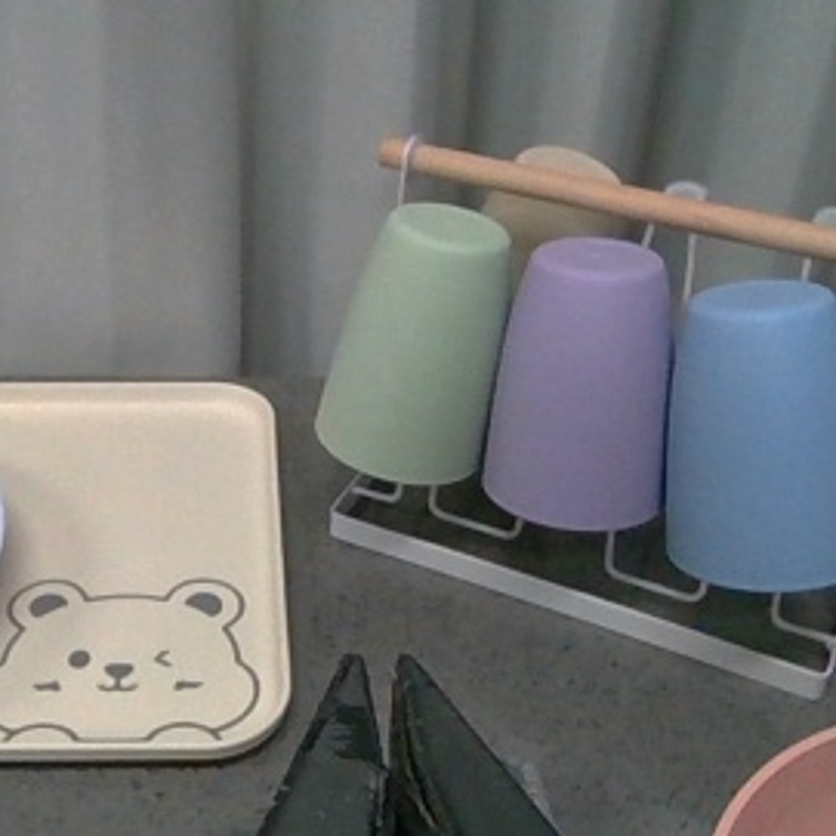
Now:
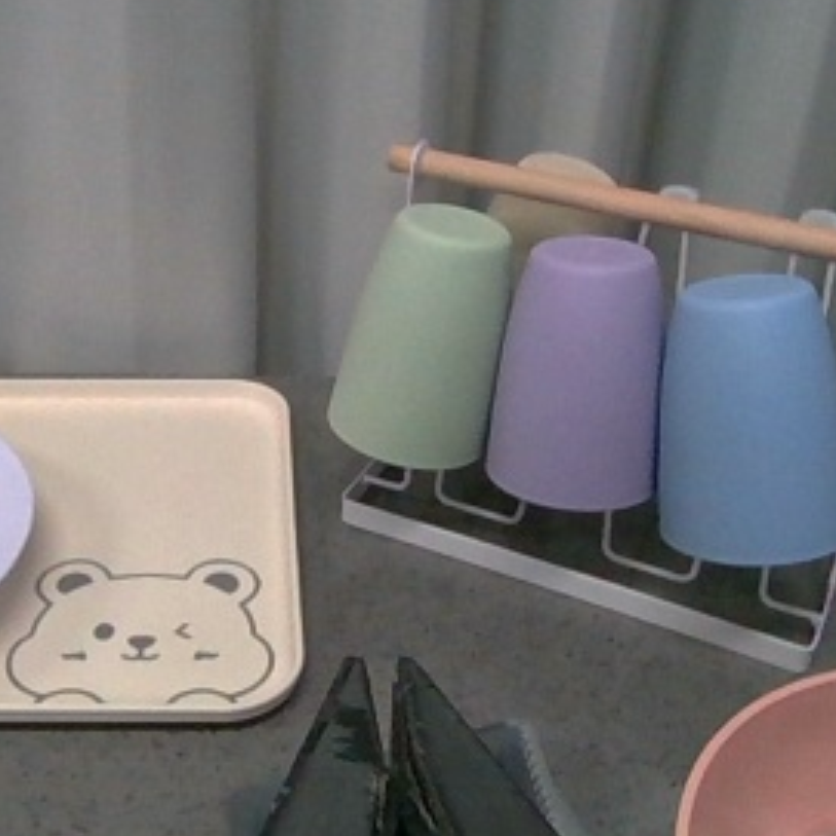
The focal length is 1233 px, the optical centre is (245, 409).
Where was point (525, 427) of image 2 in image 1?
[525, 441]
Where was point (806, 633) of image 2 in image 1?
[820, 658]
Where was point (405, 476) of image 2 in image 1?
[396, 489]
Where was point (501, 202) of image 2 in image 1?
[497, 199]
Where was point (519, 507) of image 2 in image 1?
[517, 523]
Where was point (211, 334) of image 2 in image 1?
[192, 334]
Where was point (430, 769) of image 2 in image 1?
on the gripper
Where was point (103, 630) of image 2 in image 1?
[78, 658]
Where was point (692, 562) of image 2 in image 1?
[700, 584]
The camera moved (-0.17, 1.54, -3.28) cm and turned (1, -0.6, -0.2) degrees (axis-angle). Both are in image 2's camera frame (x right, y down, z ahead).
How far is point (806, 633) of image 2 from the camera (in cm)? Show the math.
Match in image 1: (820, 658)
Lens distortion: small
With the camera's turn undone = (820, 658) rotated by (-1, 0.6, 0.2) degrees = (837, 684)
Disparity in y = 684 - 633 = 51 px
Pixels from centre = 684 - 409 = 275 px
Depth = (focal length * move down - pixels from centre * move ahead) / disparity = (1233 * 1.54 - 275 * (-3.28)) / 51 = (1898.82 - (-902)) / 51 = 2800.82 / 51 = 54.9 cm
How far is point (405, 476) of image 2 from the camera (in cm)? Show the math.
Match in image 1: (396, 489)
Lens distortion: small
With the camera's turn undone = (396, 489) rotated by (-1, 0.6, 0.2) degrees = (409, 511)
Disparity in y = 511 - 476 = 35 px
Pixels from centre = 511 - 409 = 102 px
Depth = (focal length * move down - pixels from centre * move ahead) / disparity = (1233 * 1.54 - 102 * (-3.28)) / 35 = (1898.82 - (-334.56)) / 35 = 2233.38 / 35 = 63.8 cm
